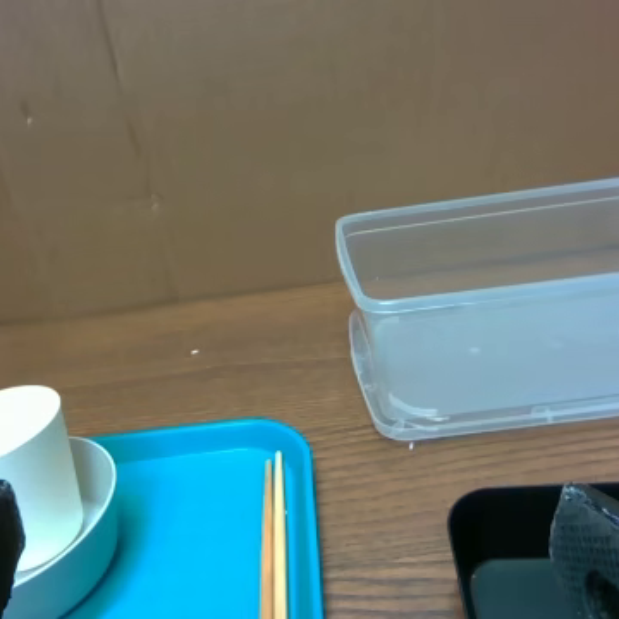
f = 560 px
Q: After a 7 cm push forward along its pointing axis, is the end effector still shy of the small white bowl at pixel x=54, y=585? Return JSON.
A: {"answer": true}
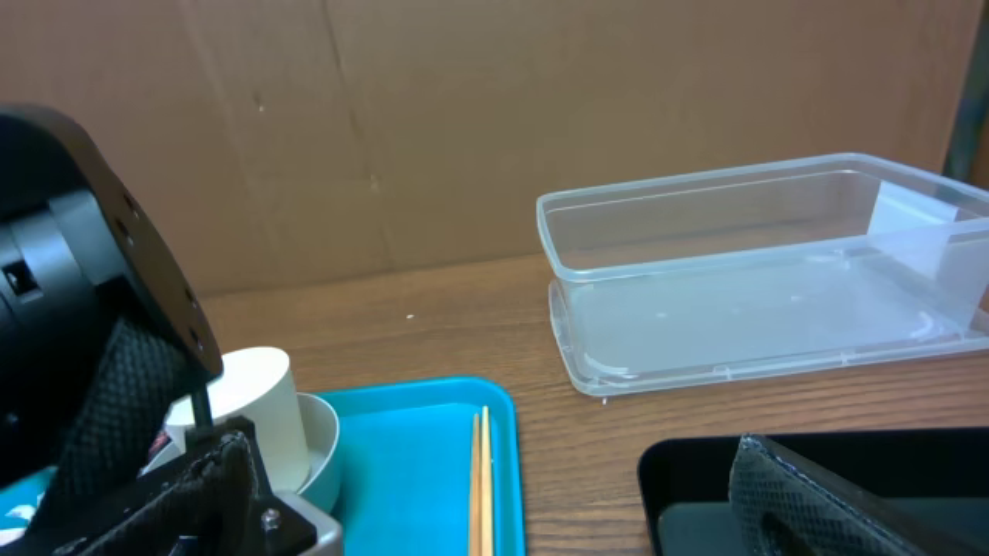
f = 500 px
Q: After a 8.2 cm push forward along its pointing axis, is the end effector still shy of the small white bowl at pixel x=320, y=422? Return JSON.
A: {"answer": true}
